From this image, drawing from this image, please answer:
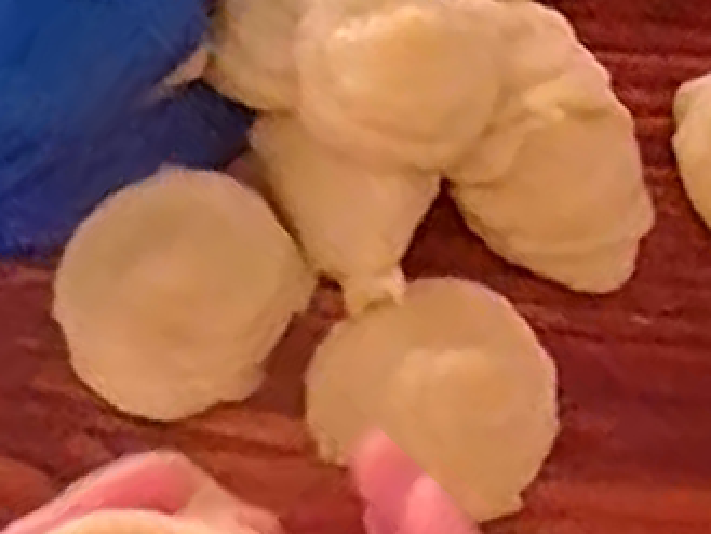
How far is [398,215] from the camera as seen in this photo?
0.531 m

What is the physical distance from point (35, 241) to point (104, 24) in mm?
84

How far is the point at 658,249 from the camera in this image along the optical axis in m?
0.562

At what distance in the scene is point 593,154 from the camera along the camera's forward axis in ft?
1.801

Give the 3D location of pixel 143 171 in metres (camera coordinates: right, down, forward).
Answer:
(-0.079, -0.036, 0.553)

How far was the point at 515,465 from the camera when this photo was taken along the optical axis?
515 millimetres

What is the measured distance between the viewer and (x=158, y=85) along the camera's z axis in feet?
1.799

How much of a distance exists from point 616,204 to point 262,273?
0.137m

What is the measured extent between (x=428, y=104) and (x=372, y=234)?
0.167 ft

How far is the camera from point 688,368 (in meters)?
0.550

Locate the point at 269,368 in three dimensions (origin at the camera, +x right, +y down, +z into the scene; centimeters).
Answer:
(-3.1, 3.7, 54.0)

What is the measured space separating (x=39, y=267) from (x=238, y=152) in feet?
0.280

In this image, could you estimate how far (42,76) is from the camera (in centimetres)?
53.0

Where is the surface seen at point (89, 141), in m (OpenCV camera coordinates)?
(-0.097, -0.046, 0.540)

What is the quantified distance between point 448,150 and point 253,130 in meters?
0.077

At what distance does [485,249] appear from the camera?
0.559m

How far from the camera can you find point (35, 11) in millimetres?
540

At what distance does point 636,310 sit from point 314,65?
6.07 inches
